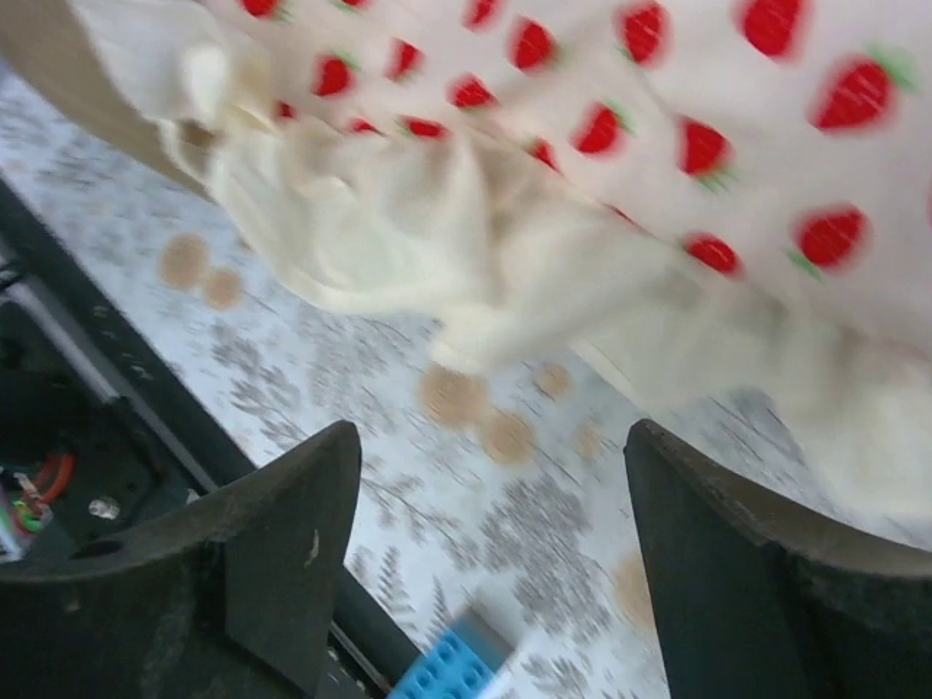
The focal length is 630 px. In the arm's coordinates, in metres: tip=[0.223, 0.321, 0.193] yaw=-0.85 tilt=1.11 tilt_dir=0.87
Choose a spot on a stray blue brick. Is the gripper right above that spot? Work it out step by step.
Stray blue brick: at (452, 658)
Where the gripper would land: (600, 466)
Offset right in the picture: about -0.065 m
Offset up in the picture: about -0.088 m
Picture right, in the arm's axes = (cos(yaw), sin(yaw)) = (cos(-0.85), sin(-0.85)) = (0.660, -0.751)
Picture up, in the arm's axes = (-sin(yaw), cos(yaw)) = (0.751, 0.660)
Move = offset right * picture right + offset up * picture up = -0.065 * (0.660, -0.751) + (-0.088) * (0.751, 0.660) = (-0.109, -0.009) m
New position = tip + move = (0.223, 0.321) + (-0.109, -0.009) = (0.114, 0.312) m
Distance to move = sqrt((-0.109)^2 + (-0.009)^2) = 0.109 m
Lined up (within 0.02 m)? 0.109 >= 0.02, so no
